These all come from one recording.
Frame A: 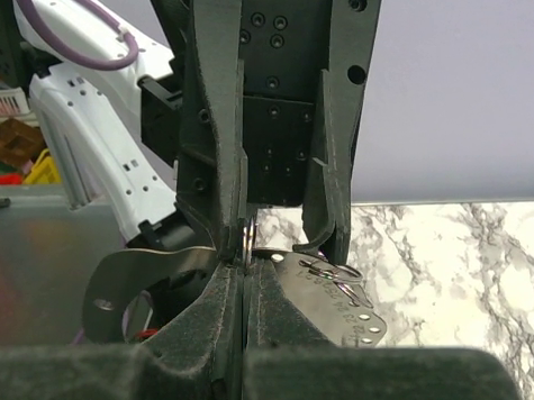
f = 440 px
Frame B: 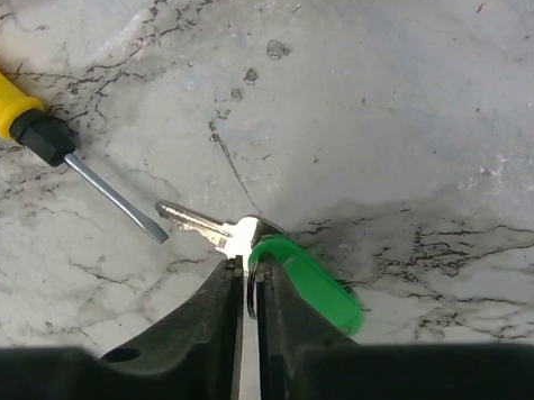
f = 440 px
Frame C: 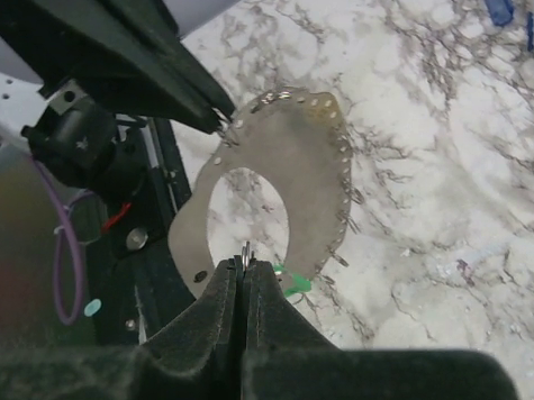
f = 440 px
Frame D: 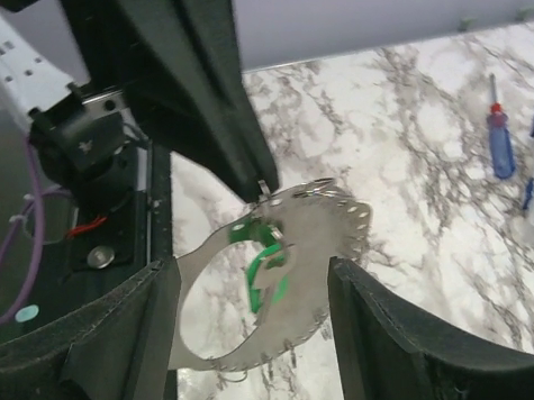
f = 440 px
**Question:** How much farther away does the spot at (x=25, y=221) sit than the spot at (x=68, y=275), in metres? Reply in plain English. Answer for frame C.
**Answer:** The spot at (x=25, y=221) is 0.090 m farther back.

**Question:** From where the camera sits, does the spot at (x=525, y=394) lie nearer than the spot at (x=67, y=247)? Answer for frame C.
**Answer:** yes

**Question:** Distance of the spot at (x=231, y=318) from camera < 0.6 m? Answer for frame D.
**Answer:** yes

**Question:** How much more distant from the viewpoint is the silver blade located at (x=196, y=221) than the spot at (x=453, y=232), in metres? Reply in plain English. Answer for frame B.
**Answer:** It's 0.028 m deeper.

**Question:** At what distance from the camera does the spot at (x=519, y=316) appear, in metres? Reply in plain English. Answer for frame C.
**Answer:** 0.325 m from the camera.

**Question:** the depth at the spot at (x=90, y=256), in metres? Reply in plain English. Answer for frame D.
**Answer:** 0.483 m or so.

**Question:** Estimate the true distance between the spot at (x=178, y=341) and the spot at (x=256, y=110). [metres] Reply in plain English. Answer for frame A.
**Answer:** approx 0.135 m

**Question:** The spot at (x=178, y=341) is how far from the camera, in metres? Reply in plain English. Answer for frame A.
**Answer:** Maybe 0.079 m.

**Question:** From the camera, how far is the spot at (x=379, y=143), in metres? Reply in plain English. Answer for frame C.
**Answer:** Approximately 0.451 m.

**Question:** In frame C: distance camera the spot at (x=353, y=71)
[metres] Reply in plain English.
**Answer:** 0.513 m, roughly.

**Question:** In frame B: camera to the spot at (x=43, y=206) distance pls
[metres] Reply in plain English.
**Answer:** Depth: 0.188 m.

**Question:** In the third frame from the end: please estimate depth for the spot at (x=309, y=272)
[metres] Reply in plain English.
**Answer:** About 0.153 m from the camera.

